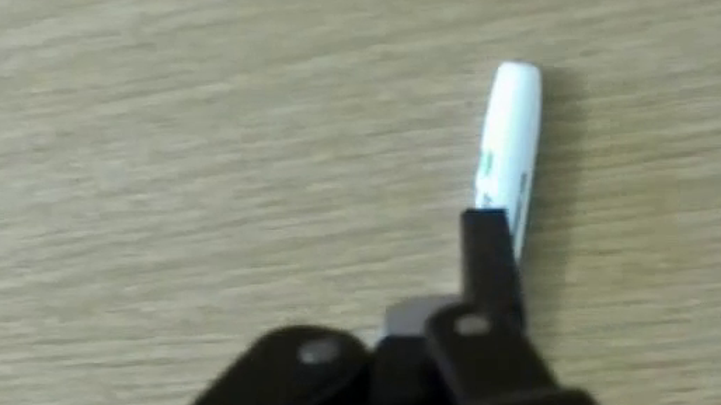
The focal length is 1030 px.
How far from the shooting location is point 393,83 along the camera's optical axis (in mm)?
214

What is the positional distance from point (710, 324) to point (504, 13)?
0.269 ft

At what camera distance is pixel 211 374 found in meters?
0.231

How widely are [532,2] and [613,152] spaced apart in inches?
1.43

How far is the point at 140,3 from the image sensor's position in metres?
0.213

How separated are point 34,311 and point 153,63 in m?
0.061

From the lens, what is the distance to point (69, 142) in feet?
0.726

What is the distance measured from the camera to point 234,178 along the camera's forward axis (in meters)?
0.221

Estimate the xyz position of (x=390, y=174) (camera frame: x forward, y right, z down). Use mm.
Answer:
(218, 7, -6)

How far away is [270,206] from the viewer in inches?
8.72

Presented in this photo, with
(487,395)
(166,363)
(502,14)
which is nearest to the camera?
(487,395)

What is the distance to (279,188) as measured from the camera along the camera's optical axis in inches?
8.68

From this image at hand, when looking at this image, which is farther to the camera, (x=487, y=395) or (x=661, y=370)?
(x=661, y=370)

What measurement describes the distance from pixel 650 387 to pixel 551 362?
0.023 metres

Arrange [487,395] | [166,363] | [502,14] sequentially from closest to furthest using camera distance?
[487,395] < [502,14] < [166,363]

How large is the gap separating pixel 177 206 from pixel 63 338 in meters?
0.039

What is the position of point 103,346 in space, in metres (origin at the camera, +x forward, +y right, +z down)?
(0.231, -0.055, 0.031)

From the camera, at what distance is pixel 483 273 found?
14.3 centimetres

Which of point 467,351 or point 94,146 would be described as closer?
point 467,351

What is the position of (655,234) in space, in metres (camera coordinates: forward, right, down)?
(0.217, 0.064, 0.007)

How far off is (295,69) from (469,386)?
0.381 feet

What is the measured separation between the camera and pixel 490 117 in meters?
0.209
